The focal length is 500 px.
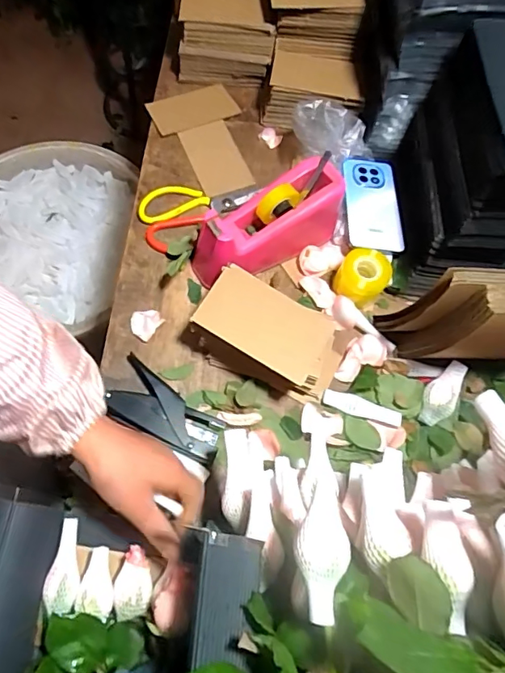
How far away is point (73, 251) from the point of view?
112.2cm

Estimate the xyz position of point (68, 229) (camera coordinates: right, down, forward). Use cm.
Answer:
(-44.4, -25.8, 114.1)

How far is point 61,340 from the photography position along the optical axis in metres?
0.464

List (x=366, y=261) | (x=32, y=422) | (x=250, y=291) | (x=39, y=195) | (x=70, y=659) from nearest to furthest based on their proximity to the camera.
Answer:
(x=32, y=422) < (x=70, y=659) < (x=250, y=291) < (x=366, y=261) < (x=39, y=195)

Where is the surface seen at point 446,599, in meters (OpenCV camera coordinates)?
(0.116, 0.156, 0.350)

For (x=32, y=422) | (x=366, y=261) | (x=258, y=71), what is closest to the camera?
(x=32, y=422)

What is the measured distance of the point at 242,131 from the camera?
749mm

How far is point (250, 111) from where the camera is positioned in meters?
0.776

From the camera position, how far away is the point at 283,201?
607mm

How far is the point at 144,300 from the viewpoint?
0.635 metres

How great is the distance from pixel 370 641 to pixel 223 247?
39.8 cm

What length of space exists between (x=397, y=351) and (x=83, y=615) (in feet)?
1.439

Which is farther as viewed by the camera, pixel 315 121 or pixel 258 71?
pixel 258 71

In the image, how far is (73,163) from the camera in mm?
1216

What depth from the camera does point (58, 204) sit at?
1172 millimetres

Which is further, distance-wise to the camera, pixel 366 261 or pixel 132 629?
pixel 366 261

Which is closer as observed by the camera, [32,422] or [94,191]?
[32,422]

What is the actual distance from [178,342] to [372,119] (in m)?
0.414

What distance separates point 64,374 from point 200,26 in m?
0.565

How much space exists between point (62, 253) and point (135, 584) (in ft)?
2.708

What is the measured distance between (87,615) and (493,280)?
0.472 meters

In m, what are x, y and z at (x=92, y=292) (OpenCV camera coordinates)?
(-0.372, -0.104, 1.125)

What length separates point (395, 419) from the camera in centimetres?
61.6
